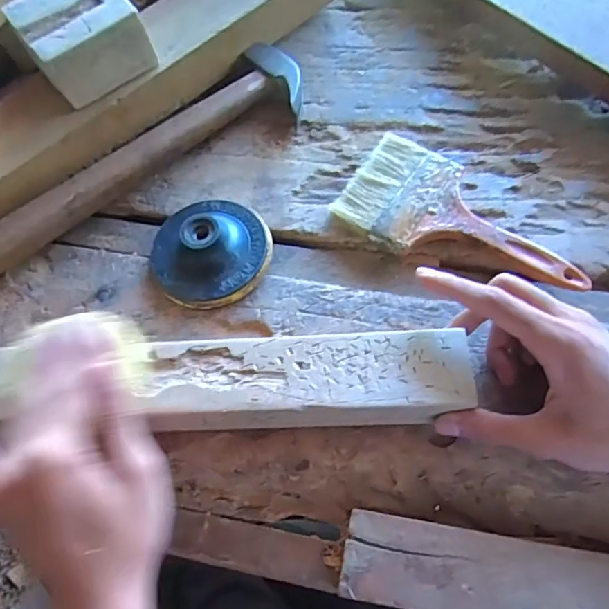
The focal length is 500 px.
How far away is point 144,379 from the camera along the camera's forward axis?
0.318 meters

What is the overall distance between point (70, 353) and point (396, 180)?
10.31 inches

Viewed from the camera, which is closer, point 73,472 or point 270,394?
point 73,472

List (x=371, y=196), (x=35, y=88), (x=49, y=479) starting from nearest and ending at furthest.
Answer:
(x=49, y=479) → (x=371, y=196) → (x=35, y=88)

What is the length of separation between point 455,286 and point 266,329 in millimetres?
138

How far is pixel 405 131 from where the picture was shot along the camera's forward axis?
444mm

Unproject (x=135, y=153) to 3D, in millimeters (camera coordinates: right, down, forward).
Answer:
(-133, -117, 427)

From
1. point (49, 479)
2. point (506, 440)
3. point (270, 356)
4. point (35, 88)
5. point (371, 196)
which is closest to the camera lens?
point (49, 479)

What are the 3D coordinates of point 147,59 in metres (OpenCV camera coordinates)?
(-0.120, -0.185, 0.423)

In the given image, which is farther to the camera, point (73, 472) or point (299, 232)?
point (299, 232)

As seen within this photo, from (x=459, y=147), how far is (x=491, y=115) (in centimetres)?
4.0

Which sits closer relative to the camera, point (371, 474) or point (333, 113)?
point (371, 474)

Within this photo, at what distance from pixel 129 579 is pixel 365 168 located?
1.077 ft

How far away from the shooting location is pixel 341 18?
50.8cm

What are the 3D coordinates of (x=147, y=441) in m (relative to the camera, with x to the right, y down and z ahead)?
(-0.087, 0.077, 0.277)

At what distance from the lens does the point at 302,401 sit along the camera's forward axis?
0.300 meters

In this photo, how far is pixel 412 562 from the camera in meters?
0.271

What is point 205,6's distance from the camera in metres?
0.459

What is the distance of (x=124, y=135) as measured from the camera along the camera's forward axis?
0.446 meters

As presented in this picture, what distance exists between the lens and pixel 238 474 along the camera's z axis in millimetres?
321

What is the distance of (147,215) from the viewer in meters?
0.430

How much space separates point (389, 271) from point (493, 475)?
0.164m

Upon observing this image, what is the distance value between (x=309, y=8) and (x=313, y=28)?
0.015 metres
